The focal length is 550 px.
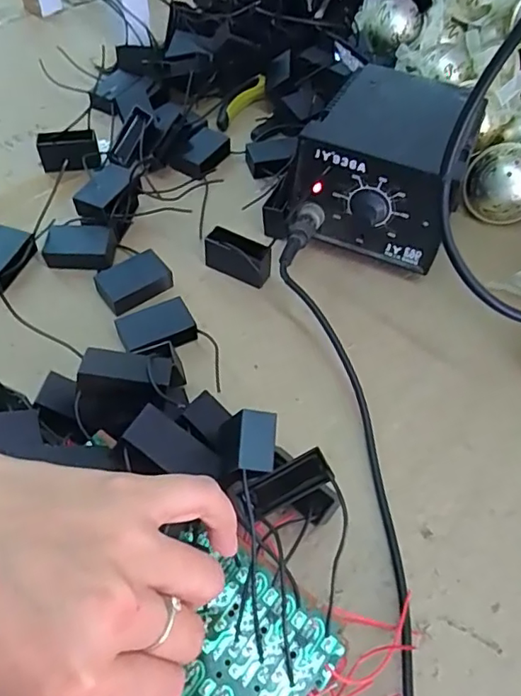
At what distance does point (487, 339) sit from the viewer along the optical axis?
15.38 inches

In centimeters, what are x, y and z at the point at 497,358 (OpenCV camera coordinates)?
(16.5, 0.8, 38.0)

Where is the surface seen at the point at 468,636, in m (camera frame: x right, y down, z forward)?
(0.106, 0.147, 0.279)

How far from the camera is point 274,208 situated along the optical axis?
1.383ft

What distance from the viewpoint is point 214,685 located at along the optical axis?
0.760 feet

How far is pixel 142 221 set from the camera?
0.443m

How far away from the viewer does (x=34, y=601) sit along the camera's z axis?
16.2 centimetres

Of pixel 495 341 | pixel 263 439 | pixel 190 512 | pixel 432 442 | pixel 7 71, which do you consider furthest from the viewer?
pixel 7 71

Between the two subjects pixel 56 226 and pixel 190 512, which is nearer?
pixel 190 512

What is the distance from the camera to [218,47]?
20.51 inches

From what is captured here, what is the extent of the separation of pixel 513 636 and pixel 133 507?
8.48 inches

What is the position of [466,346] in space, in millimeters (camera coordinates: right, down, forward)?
(146, -1, 388)

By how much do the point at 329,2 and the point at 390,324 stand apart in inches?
17.10

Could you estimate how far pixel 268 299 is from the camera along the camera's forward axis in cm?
40.5

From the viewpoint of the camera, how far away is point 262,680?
0.233 m

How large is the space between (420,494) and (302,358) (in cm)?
11.4

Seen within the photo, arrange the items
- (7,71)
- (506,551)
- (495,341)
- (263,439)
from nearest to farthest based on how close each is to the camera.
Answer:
(263,439) → (506,551) → (495,341) → (7,71)

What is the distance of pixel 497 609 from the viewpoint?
286 mm

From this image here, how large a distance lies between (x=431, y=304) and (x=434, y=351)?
0.042 meters

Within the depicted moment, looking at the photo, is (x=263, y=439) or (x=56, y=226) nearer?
(x=263, y=439)

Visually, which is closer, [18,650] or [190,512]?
[18,650]

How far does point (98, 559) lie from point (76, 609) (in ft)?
0.049

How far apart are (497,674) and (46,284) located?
37.3cm
